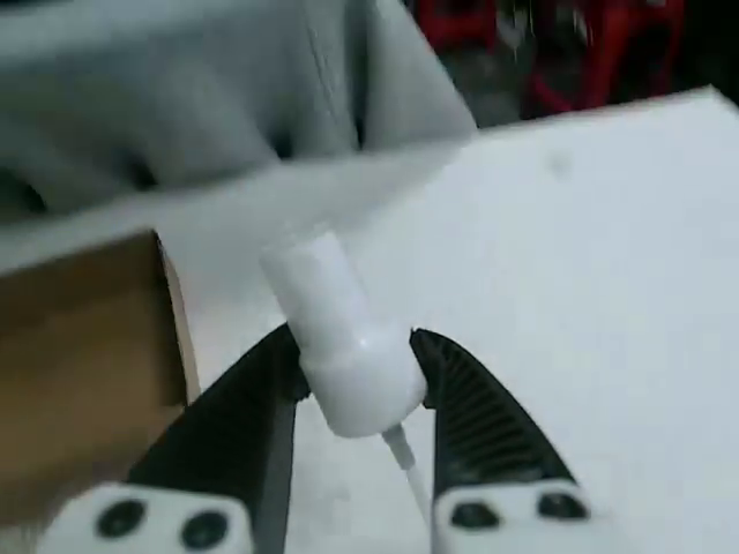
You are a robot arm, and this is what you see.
| point 643,483 depth (centimetres) | 30.1 |
| depth reading for point 670,155 (centimetres) | 45.5 |
| true distance point 424,246 to point 620,247 (centimetres) | 15.0 |
